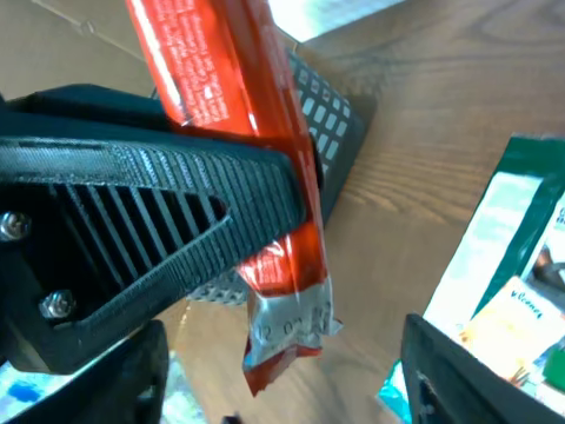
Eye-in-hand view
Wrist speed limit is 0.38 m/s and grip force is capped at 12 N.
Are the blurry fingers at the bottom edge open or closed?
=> Open, set wide apart
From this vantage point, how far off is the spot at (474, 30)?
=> Approximately 0.481 meters.
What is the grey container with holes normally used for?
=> It is normally used for holding or storing small items.
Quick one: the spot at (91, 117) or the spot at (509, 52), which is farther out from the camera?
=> The spot at (509, 52).
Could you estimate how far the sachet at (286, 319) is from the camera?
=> Approximately 0.095 meters.
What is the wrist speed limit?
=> 0.38 m/s
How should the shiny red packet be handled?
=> Grip gently, avoid crushing it
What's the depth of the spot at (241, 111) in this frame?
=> Approximately 0.074 meters.
